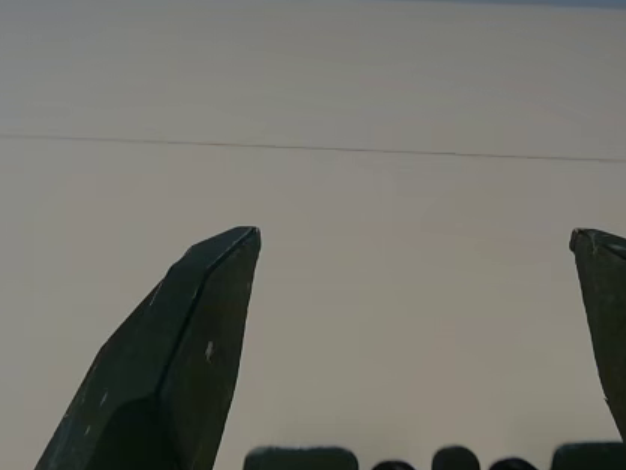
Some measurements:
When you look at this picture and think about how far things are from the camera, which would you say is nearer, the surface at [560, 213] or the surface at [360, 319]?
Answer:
the surface at [360, 319]
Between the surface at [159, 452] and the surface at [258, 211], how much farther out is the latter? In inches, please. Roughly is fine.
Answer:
10 inches
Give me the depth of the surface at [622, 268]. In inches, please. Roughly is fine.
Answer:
4 inches
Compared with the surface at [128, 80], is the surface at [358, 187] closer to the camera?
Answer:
yes
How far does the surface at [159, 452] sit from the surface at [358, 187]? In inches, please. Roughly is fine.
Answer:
12 inches
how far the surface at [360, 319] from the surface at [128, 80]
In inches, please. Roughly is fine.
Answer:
16 inches
